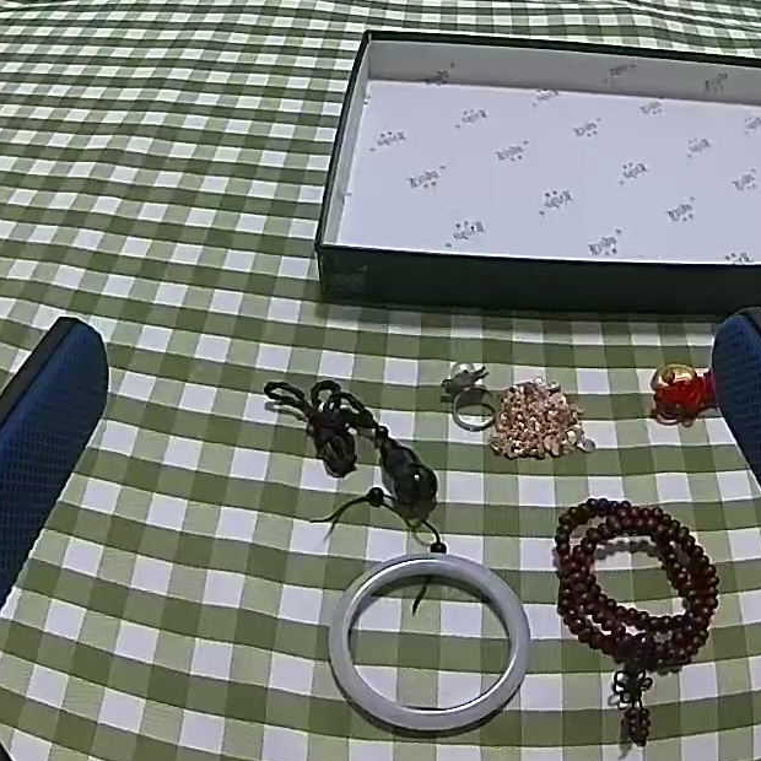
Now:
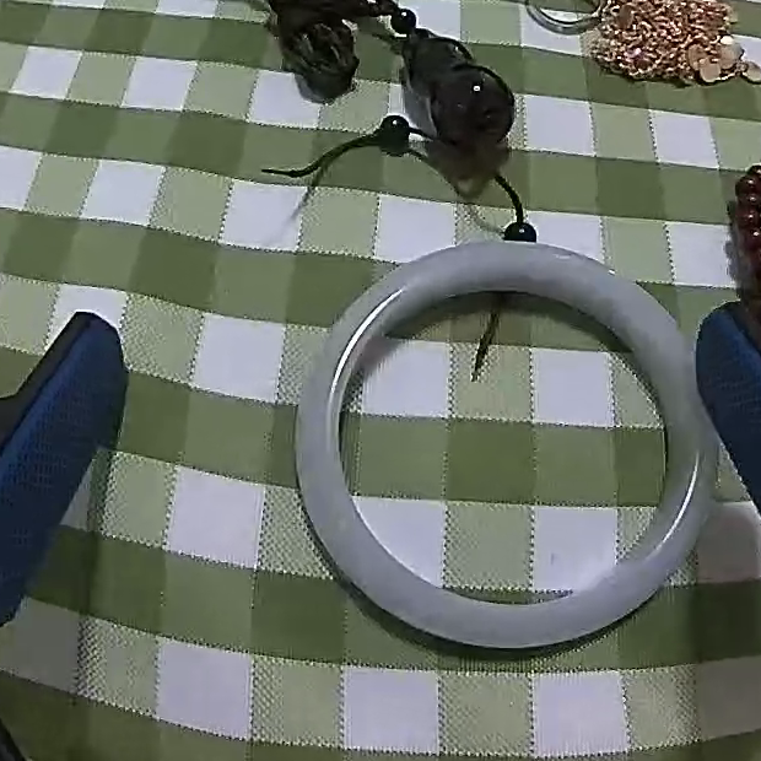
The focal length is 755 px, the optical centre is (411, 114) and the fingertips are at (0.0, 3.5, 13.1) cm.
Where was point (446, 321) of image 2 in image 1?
[399, 588]
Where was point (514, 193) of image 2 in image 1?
[435, 528]
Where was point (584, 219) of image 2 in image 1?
[474, 538]
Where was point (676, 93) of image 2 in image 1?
[536, 464]
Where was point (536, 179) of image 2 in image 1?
[450, 518]
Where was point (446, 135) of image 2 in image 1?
[401, 499]
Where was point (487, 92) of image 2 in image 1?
[423, 480]
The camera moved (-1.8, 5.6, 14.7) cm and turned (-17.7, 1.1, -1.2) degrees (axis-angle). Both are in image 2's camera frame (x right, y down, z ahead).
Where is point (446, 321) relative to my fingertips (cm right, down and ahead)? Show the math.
Same point in image 1: (399, 588)
Lens distortion: too large to triangulate
Depth ≈ 12.9 cm
Right of the camera = (x - centre x) × depth / focal length = (446 - 411) × 12.9 / 755 = 0.6 cm
Down from the camera = (y - centre y) × depth / focal length = (321 - 114) × 12.9 / 755 = 3.5 cm
Offset = (right, down, depth) - fingertips = (0.6, 3.5, 12.9) - (0.0, 3.5, 13.1) = (0.6, 0.0, -0.2) cm
Between the fingers? yes
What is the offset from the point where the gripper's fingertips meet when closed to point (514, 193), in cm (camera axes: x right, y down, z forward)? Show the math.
Same point in image 1: (435, 528)
Lens distortion: noticeable, but triangulation still works here
With the camera's turn undone = (435, 528) rotated by (17.7, -1.1, 1.2) degrees = (413, 261)
Shift in x = 413 - 514 = -101 px
Pixels from centre = 413 - 411 = 2 px
Depth = (focal length × move right - pixels from centre × move ahead) / shift = (755 × (-1.8) - 2 × 14.7) / (-101) = (-1359 - 29.4) / (-101) = -1388.4 / (-101) = 13.7 cm
Right of the camera = (x - centre x) × depth / focal length = (514 - 411) × 13.7 / 755 = 1.9 cm
Down from the camera = (y - centre y) × depth / focal length = (193 - 114) × 13.7 / 755 = 1.4 cm
Offset = (right, down, depth) - fingertips = (1.9, 1.4, 13.7) - (0.0, 3.5, 13.1) = (1.9, -2.1, 0.6) cm
Between the fingers? maybe
